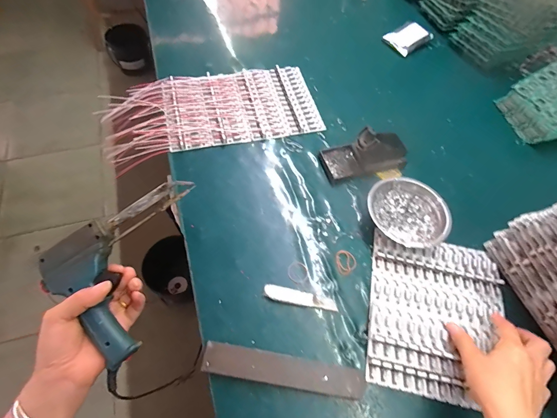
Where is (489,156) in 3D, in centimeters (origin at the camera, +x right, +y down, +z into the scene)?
(41.3, -10.2, 61.6)

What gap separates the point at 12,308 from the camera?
1090mm

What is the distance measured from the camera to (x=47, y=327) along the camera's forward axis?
12.08 inches

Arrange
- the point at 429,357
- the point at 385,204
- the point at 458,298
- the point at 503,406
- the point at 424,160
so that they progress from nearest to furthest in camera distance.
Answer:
1. the point at 503,406
2. the point at 429,357
3. the point at 458,298
4. the point at 385,204
5. the point at 424,160

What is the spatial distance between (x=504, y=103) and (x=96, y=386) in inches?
49.67

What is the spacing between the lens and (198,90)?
62.9 cm

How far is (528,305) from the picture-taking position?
460 millimetres

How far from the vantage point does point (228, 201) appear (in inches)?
20.56

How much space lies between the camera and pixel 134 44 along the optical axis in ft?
4.829

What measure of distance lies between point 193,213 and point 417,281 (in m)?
0.363

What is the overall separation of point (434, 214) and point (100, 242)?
48.2 cm

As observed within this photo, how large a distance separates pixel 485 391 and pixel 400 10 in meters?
0.885

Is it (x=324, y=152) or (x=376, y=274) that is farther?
(x=324, y=152)

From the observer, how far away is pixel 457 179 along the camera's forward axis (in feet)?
1.941

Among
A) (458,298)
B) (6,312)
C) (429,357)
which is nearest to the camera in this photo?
(429,357)

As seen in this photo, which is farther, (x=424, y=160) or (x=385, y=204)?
(x=424, y=160)

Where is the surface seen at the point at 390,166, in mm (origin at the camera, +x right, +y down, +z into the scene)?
(203, -76, 567)

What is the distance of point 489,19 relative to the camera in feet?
2.342

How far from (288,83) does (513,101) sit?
461 mm

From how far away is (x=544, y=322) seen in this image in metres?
0.438

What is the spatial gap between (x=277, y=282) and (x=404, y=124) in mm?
425

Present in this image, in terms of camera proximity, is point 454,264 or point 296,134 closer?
point 454,264

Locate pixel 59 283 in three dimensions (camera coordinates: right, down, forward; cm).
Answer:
(-24.1, 8.2, 34.0)
